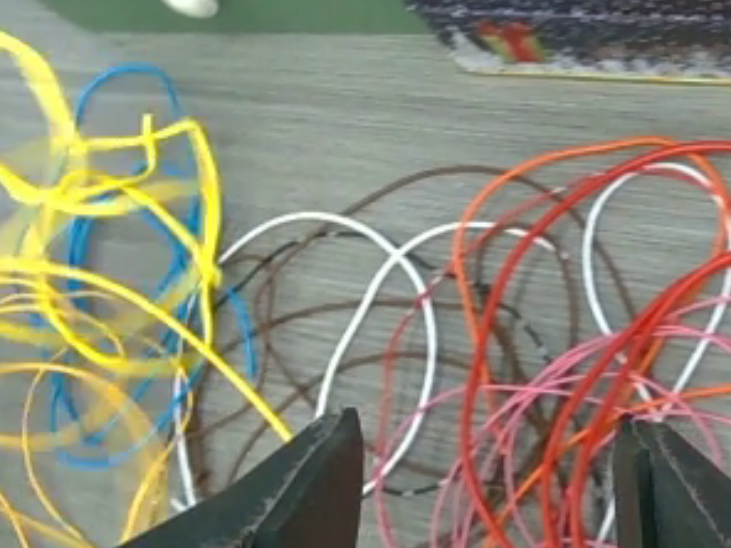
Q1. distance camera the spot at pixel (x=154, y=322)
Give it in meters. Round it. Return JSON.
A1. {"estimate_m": 0.39}

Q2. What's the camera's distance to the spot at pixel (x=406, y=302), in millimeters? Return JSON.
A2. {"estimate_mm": 339}

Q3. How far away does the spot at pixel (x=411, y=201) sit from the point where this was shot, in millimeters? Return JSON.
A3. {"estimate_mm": 351}

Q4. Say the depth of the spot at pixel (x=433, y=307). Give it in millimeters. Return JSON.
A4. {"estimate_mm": 334}

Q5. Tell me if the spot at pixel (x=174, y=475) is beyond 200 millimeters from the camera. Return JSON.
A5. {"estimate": true}

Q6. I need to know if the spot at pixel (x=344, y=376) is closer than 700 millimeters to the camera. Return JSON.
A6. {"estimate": true}

